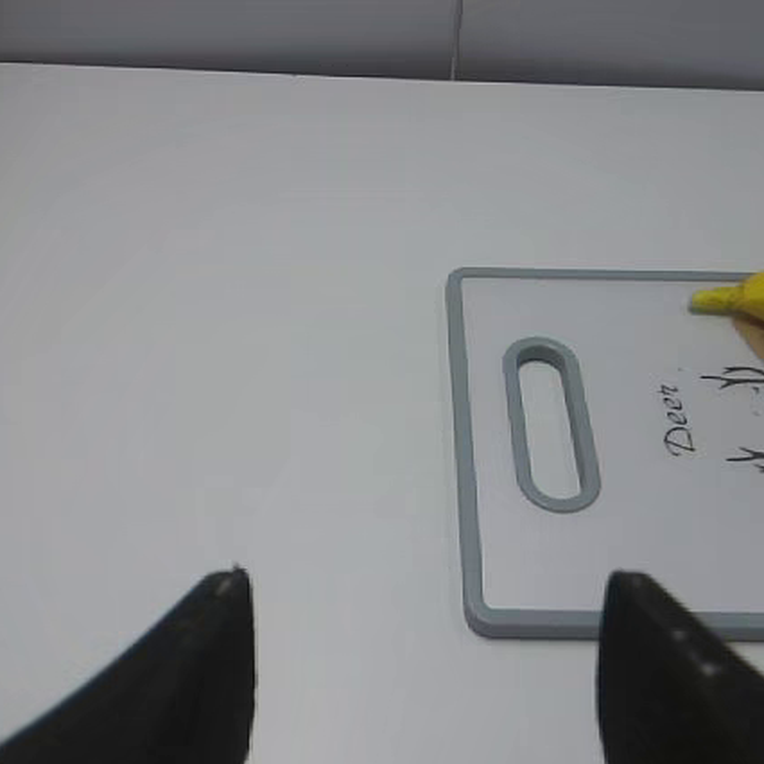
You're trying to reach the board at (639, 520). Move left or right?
Confirmed: right.
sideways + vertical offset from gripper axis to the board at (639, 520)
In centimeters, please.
It's 10.2 cm right and 12.0 cm down in the gripper's frame.
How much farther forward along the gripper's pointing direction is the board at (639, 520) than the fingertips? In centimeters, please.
About 26.2 cm.
